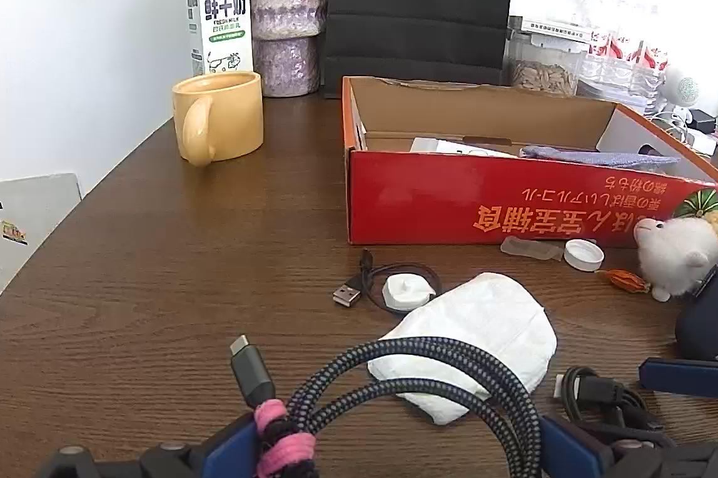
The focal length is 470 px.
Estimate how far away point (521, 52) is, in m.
0.59
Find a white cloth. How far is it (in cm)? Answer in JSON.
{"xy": [491, 312], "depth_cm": 25.7}
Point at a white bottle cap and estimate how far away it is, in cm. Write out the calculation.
Pixel: (404, 292)
Opposite edges: (382, 292), (433, 292)
Apparent size = 433 - 382 = 51 px
Physical size ≈ 3.0 cm
Depth = focal length * physical size / apparent size = 470 * 3.0 / 51 = 27.6 cm
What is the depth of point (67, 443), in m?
0.18
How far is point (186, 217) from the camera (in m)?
0.35
